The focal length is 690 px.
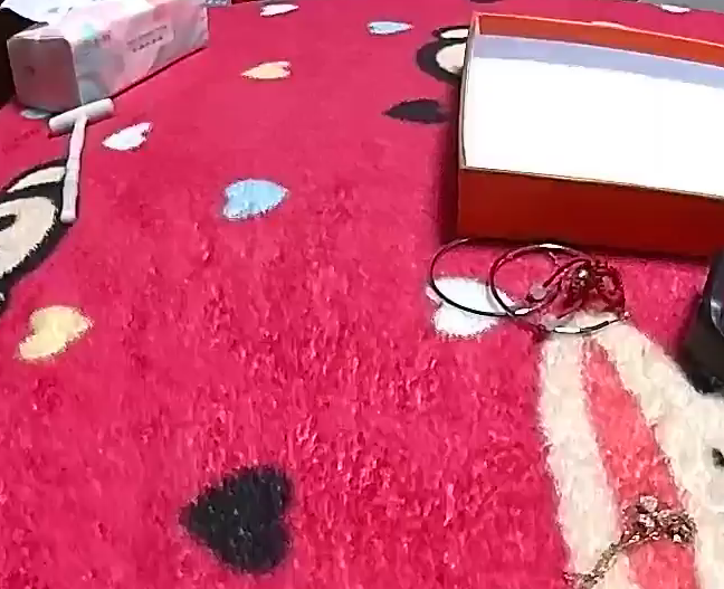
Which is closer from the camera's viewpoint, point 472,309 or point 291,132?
point 472,309

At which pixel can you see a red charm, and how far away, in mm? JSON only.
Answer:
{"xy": [548, 292], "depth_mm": 237}

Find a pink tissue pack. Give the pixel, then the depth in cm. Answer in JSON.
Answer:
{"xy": [112, 40], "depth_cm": 40.5}

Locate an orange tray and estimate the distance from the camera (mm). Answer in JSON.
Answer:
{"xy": [693, 208], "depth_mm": 236}

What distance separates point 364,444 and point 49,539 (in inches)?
3.93

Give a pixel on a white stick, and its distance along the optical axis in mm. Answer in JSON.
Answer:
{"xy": [75, 162], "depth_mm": 352}

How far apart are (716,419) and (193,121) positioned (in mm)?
313

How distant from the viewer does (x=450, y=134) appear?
33.8 cm

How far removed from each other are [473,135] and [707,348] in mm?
167

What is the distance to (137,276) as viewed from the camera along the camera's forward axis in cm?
27.0

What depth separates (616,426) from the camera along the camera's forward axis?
0.19m

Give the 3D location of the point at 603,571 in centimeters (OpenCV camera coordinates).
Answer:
(6.1, 7.0, 15.6)

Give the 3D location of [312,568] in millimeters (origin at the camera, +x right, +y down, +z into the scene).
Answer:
(-14, 70, 167)

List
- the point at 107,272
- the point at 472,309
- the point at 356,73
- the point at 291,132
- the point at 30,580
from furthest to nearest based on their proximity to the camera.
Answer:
1. the point at 356,73
2. the point at 291,132
3. the point at 107,272
4. the point at 472,309
5. the point at 30,580

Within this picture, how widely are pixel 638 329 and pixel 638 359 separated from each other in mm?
15

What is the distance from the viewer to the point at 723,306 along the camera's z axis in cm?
20.1

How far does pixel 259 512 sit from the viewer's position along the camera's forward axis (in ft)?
0.59

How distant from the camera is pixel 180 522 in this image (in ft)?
0.59

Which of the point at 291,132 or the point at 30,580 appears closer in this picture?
the point at 30,580

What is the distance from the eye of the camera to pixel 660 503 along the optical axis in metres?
0.17

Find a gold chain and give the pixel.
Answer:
(631, 543)

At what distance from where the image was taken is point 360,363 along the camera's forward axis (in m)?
0.22
